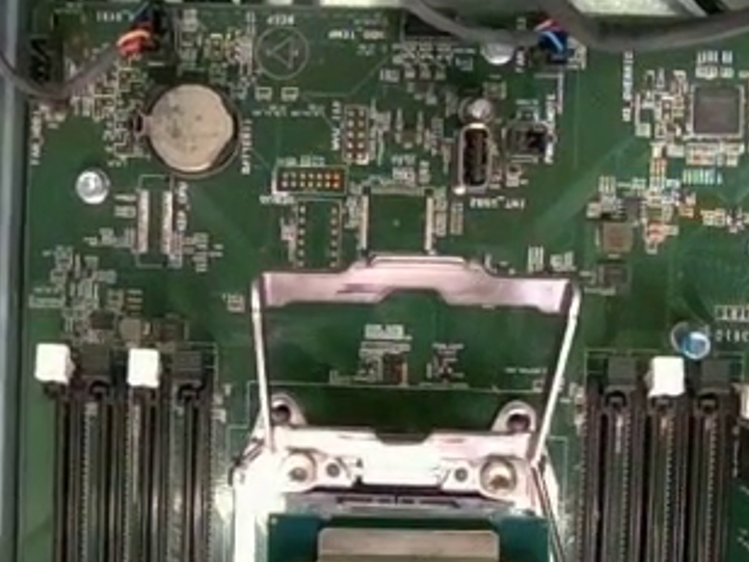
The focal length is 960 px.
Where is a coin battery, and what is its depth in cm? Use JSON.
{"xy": [190, 127], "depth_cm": 22.1}
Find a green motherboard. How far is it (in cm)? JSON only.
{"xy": [704, 202], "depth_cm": 22.4}
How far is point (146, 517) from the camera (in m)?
0.226
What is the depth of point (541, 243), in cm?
22.5
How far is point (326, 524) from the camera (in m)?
0.168
